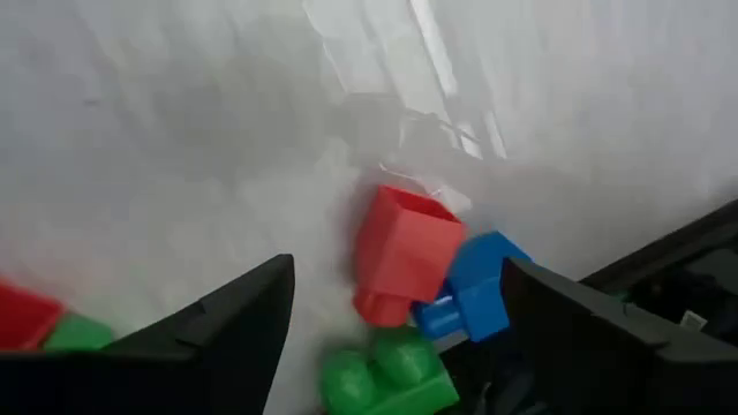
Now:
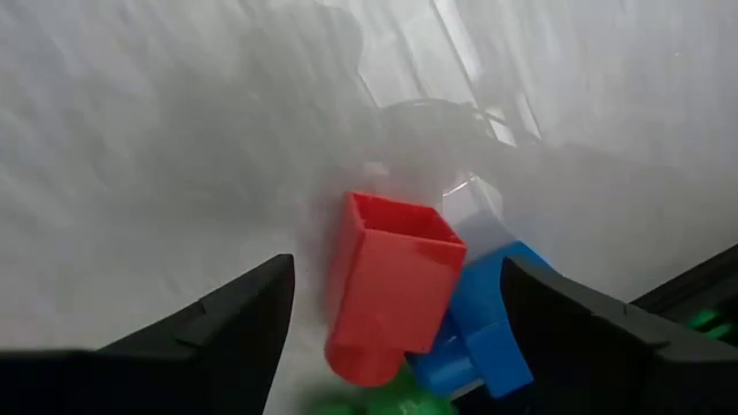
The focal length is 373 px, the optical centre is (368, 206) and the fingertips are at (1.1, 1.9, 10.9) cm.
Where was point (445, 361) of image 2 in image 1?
[440, 312]
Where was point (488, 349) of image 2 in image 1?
[474, 302]
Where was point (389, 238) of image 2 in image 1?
[416, 215]
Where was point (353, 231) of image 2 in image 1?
[385, 209]
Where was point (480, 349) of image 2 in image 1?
[467, 302]
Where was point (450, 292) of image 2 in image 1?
[451, 256]
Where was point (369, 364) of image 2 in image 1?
[389, 309]
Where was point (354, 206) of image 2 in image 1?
[386, 193]
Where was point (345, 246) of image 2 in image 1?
[372, 219]
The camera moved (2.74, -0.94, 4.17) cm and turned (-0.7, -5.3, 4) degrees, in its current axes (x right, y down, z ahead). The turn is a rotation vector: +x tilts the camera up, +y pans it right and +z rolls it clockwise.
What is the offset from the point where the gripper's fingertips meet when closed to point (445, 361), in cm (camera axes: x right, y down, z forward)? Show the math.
Match in image 1: (440, 312)
Lens distortion: small
Without the rotation = (440, 312) rotated by (0.7, 5.3, -4) degrees = (484, 303)
Disparity in y = 303 - 361 = -58 px
Pixels from centre = 303 - 206 = 97 px
Depth = (focal length * move down - pixels from centre * move ahead) / disparity = (373 * (-0.94) - 97 * 4.17) / (-58) = (-350.62 - 404.49) / (-58) = -755.11 / (-58) = 13.0 cm
Right of the camera = (x - centre x) * depth / focal length = (445 - 368) * 13.0 / 373 = 2.7 cm
Down from the camera = (y - centre y) * depth / focal length = (361 - 206) * 13.0 / 373 = 5.4 cm
From the fingertips = (right, down, depth) - fingertips = (2.7, 5.4, 13.0) - (1.1, 1.9, 10.9) = (1.6, 3.5, 2.1) cm
Would the fingertips close on that exact spot? no
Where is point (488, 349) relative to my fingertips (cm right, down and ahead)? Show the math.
Match in image 1: (474, 302)
Lens distortion: small
Without the rotation = (474, 302) rotated by (0.7, 5.3, -4) degrees = (519, 291)
Disparity in y = 291 - 349 = -58 px
Pixels from centre = 291 - 206 = 85 px
Depth = (focal length * move down - pixels from centre * move ahead) / disparity = (373 * (-0.94) - 85 * 4.17) / (-58) = (-350.62 - 354.45) / (-58) = -705.07 / (-58) = 12.2 cm
Right of the camera = (x - centre x) * depth / focal length = (488 - 368) * 12.2 / 373 = 3.9 cm
Down from the camera = (y - centre y) * depth / focal length = (349 - 206) * 12.2 / 373 = 4.7 cm
From the fingertips = (right, down, depth) - fingertips = (3.9, 4.7, 12.2) - (1.1, 1.9, 10.9) = (2.8, 2.8, 1.3) cm
Would the fingertips close on that exact spot? no
